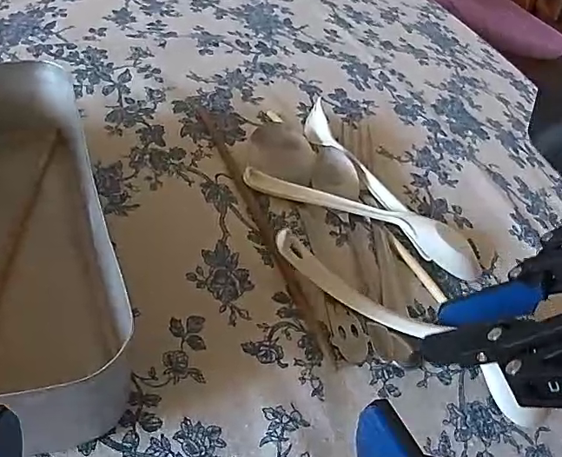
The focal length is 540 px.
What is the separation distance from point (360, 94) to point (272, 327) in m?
0.258

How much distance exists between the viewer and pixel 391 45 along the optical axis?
538 millimetres

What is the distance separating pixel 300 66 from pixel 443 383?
0.983 feet

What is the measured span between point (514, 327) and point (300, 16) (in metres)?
0.431

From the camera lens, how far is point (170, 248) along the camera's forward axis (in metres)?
0.272

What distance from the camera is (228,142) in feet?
1.145

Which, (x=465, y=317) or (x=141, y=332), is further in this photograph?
(x=465, y=317)

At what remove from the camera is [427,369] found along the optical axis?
257 millimetres

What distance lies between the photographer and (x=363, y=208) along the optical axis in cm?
31.2

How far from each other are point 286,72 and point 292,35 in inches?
3.26

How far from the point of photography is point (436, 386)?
25.1 centimetres

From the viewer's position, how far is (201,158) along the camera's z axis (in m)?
0.326

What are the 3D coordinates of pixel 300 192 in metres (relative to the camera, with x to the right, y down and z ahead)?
(0.012, -0.021, 0.313)

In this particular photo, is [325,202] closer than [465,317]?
No

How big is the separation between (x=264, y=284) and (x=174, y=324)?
53mm

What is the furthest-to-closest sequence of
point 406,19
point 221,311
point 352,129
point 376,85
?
point 406,19, point 376,85, point 352,129, point 221,311

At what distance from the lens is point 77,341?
22.0 centimetres

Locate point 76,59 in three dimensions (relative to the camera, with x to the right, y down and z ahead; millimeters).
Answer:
(-156, -136, 383)

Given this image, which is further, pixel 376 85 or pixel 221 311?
pixel 376 85

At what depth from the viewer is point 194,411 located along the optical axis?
0.212 meters

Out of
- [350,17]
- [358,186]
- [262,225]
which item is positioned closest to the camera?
[262,225]

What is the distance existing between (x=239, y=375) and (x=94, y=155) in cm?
16.6

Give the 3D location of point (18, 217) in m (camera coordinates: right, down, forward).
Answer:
(-0.138, -0.007, 0.259)
